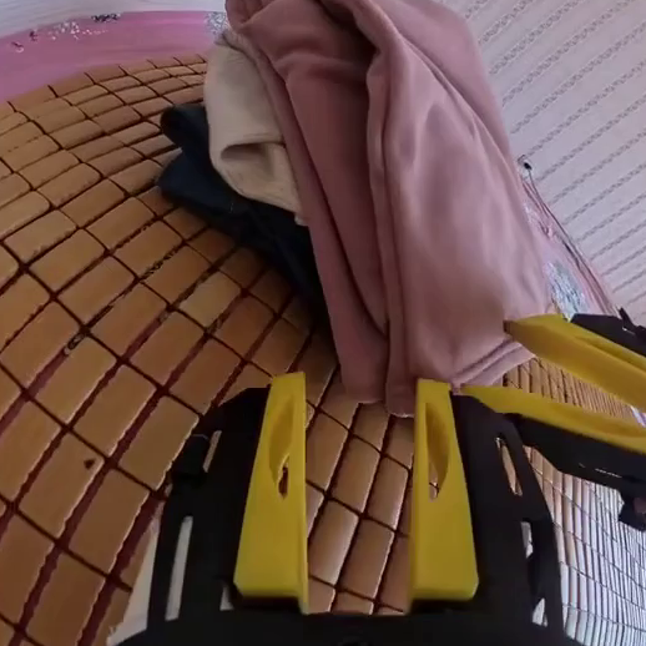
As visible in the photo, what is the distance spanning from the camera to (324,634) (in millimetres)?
42

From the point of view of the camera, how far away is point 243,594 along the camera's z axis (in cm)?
5.4

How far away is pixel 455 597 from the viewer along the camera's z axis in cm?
5.0

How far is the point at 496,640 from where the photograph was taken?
0.120ft

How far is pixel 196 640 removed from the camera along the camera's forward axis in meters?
0.041

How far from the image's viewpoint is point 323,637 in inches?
1.62

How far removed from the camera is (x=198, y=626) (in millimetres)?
43
